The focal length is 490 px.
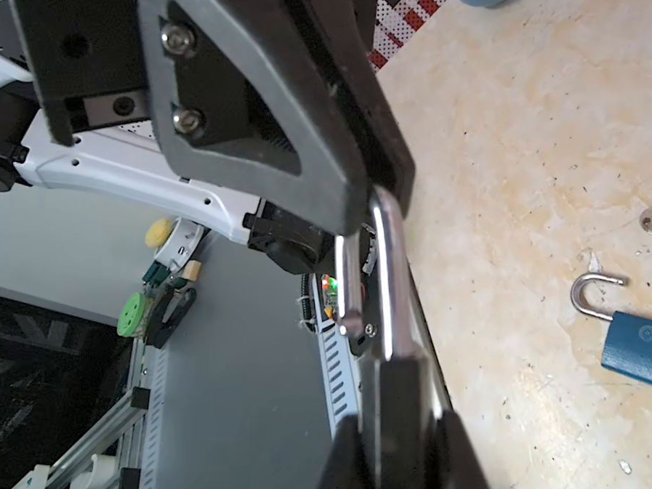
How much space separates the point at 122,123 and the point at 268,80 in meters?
0.078

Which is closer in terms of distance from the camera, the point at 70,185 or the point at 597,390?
the point at 597,390

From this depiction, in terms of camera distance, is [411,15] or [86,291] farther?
[86,291]

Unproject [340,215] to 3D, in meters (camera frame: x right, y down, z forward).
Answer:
(0.003, -0.006, 0.092)

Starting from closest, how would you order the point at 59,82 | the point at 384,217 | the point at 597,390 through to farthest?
the point at 384,217
the point at 59,82
the point at 597,390

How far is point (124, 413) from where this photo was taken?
0.837 m

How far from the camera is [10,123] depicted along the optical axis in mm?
419

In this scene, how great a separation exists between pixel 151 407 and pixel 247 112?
78.2cm

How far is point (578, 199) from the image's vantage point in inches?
14.92

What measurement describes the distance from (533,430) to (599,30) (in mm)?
333

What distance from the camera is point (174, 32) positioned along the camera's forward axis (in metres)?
0.115

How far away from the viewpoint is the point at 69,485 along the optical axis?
0.942 metres

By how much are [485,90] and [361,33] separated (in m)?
0.385

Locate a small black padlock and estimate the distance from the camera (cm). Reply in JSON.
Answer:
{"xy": [393, 406], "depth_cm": 8.1}

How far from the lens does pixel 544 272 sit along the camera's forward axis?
1.260ft

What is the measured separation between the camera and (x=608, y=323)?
334mm

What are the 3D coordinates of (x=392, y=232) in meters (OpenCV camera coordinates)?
(0.013, -0.002, 0.088)

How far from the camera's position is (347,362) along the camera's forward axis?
0.523 meters
